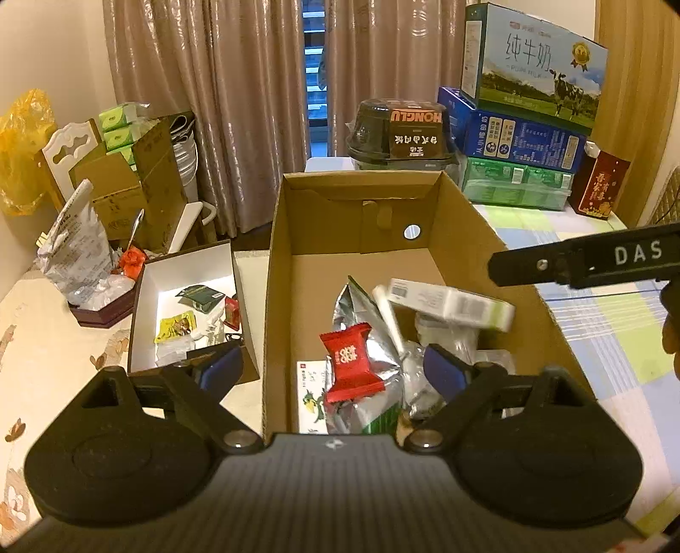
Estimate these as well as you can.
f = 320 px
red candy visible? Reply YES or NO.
YES
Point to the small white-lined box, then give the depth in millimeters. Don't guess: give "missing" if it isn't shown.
(187, 272), 771mm
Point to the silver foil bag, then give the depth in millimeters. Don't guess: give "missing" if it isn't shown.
(373, 340), 276mm
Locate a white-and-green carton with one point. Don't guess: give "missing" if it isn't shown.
(450, 303)
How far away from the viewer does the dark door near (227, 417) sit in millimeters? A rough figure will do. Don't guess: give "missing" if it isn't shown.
missing
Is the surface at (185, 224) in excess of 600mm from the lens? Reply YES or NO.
YES
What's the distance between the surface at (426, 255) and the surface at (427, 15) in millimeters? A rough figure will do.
About 1309mm
